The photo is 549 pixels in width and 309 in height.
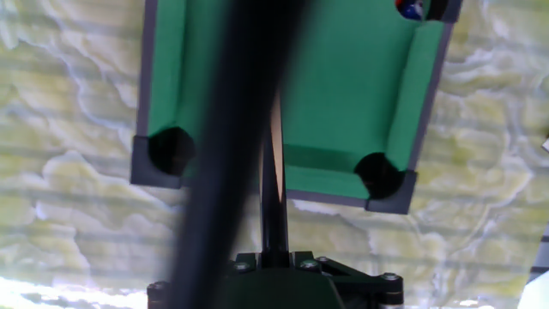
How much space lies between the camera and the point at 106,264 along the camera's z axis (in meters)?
0.398

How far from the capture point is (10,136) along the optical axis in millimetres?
354

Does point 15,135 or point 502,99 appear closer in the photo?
point 15,135

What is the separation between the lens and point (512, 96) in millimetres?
391

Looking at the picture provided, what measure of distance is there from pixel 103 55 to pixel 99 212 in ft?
0.493

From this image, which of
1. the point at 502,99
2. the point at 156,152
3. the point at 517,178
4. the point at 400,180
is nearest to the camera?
the point at 156,152

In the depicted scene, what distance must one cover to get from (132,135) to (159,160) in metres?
0.076

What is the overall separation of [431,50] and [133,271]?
1.147ft

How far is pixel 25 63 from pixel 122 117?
0.299 feet

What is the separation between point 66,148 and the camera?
362 millimetres

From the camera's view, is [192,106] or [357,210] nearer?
[192,106]

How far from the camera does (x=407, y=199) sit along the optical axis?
32.9 cm

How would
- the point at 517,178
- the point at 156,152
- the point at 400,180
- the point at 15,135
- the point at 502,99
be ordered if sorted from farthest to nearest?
the point at 517,178 → the point at 502,99 → the point at 15,135 → the point at 400,180 → the point at 156,152

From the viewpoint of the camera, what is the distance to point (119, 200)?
38.0cm

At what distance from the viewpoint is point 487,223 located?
429 millimetres

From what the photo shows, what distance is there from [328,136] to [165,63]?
0.466ft

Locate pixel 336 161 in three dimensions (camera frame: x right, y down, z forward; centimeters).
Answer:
(5.1, 0.2, 33.4)

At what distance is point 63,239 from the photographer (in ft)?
1.267

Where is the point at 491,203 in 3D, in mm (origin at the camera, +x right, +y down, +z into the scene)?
(232, 48, 423)

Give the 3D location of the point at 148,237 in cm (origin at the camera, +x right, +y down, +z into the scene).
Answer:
(-13.1, 7.8, 39.4)

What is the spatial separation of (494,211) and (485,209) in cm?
1.0

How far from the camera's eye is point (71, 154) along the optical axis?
36.4 cm
